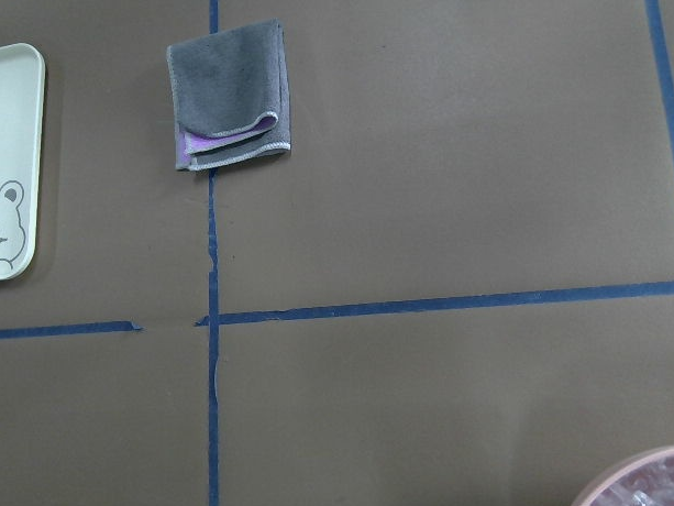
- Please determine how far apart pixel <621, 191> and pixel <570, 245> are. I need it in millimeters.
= 59
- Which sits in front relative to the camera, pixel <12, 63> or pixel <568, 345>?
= pixel <568, 345>
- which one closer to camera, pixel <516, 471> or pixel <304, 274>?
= pixel <516, 471>
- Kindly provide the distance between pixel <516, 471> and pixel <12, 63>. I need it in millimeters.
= 666
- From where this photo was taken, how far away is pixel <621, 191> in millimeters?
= 410
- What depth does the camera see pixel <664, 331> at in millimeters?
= 387
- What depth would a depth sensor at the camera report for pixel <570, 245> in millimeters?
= 413
